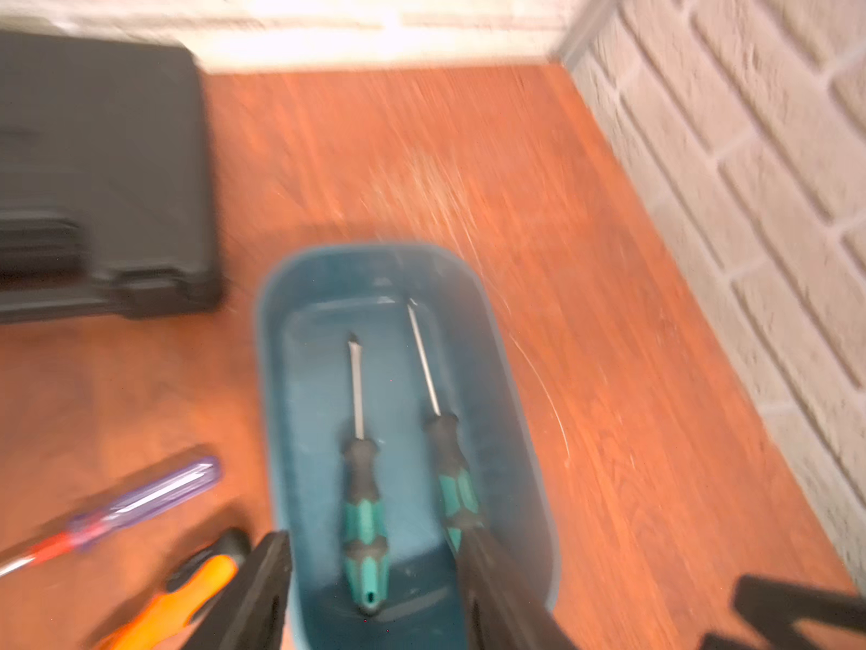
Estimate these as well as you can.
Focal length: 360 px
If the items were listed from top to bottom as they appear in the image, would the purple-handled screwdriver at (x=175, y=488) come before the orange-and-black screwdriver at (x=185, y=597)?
Yes.

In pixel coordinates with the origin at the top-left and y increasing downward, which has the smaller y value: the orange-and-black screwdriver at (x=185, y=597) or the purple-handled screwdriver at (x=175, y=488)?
The purple-handled screwdriver.

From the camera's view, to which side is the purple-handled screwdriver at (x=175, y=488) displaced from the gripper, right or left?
Left.

